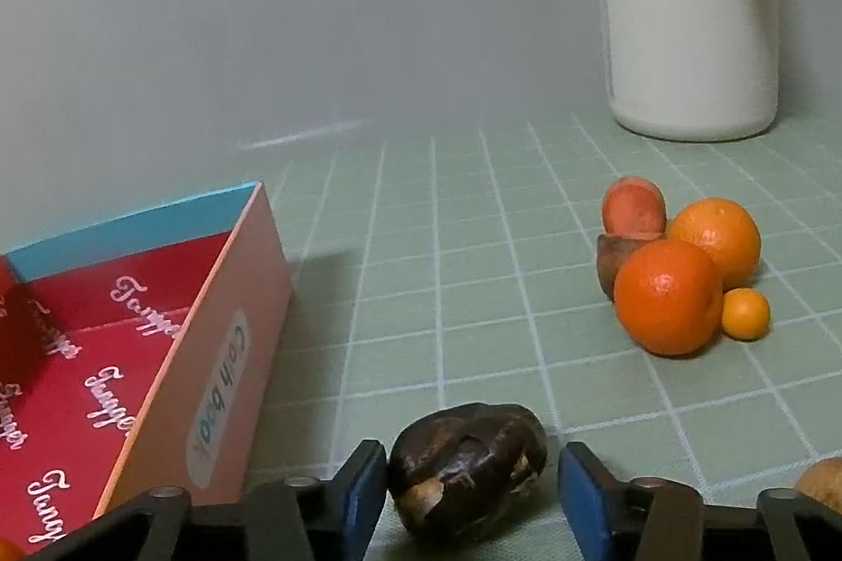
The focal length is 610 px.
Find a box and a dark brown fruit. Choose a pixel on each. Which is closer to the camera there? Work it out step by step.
Box: pixel (101, 365), depth ~ 25.3 cm
Dark brown fruit: pixel (463, 465), depth ~ 14.1 cm
Depths: 14.1 < 25.3
Answer: dark brown fruit
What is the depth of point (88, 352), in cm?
26.5
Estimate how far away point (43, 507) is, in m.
0.178
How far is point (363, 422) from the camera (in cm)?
20.5
